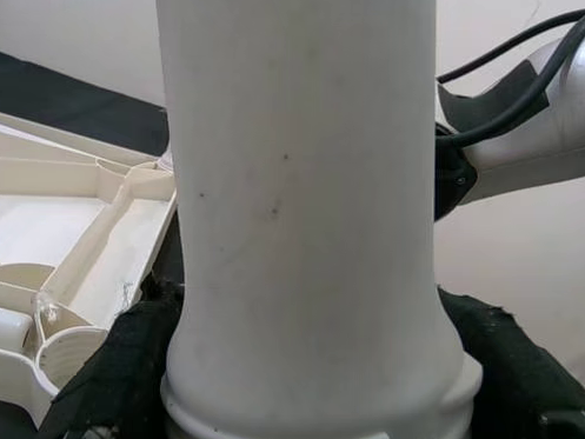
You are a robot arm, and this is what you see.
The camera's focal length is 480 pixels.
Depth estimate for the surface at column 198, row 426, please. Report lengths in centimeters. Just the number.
6.1
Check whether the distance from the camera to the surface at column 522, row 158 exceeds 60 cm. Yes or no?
no
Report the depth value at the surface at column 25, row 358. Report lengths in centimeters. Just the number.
22.4
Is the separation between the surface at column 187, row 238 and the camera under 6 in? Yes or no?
yes
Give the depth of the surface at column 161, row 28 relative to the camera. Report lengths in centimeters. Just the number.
6.2
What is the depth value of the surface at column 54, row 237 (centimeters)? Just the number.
37.3
